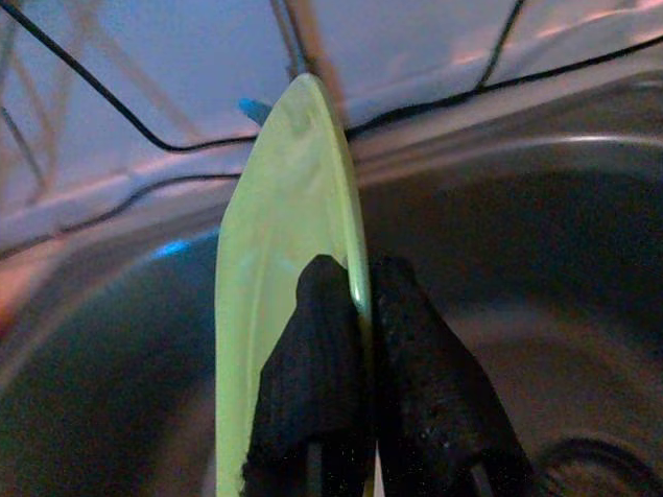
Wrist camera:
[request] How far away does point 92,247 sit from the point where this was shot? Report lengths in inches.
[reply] Roughly 14.9 inches.
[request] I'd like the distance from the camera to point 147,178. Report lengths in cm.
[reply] Point 147,178 sits about 41.2 centimeters away.
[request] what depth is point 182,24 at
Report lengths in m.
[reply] 0.334 meters or so.
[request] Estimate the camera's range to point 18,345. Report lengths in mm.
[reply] I'd estimate 289 millimeters.
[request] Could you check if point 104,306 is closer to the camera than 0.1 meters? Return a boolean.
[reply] False
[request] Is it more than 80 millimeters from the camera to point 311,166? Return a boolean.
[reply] True
